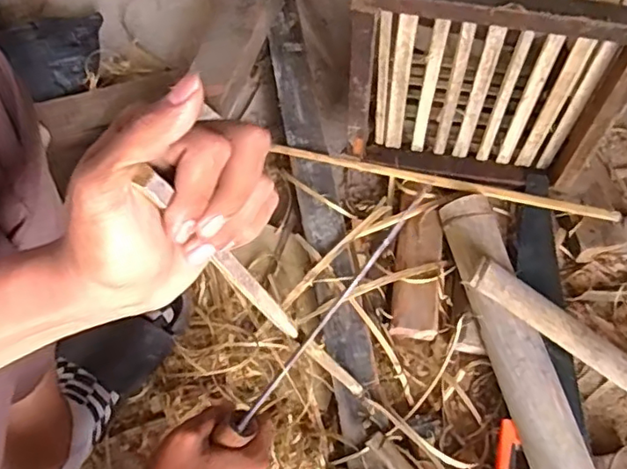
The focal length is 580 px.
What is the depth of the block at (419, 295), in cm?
74.0
